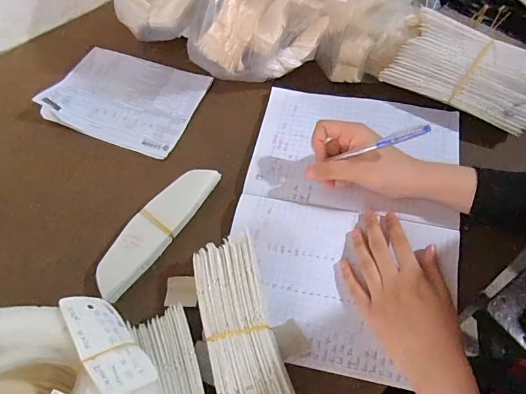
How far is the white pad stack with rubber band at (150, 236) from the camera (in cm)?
44.4
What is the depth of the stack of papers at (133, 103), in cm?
54.1
